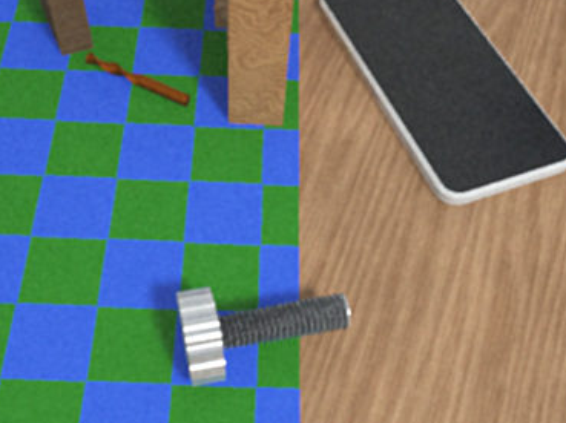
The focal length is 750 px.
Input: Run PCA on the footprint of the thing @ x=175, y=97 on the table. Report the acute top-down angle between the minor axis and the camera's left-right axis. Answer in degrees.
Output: 67
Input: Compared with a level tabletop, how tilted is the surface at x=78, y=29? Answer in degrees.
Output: 90
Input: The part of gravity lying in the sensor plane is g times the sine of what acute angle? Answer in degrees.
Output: 36
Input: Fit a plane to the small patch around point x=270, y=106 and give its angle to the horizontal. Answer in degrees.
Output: 90
